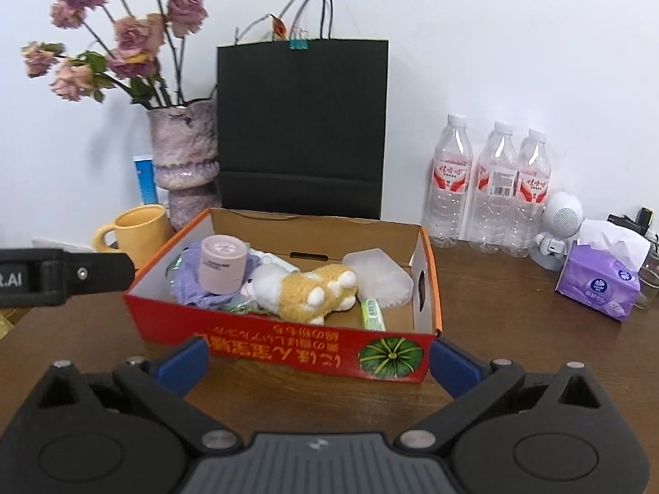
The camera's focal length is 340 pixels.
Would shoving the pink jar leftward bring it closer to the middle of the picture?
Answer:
no
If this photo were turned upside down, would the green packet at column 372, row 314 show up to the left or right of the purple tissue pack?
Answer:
right
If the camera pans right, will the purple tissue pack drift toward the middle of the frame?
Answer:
yes
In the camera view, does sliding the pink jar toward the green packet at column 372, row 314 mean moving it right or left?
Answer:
right
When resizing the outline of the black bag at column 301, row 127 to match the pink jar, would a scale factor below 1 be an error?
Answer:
no
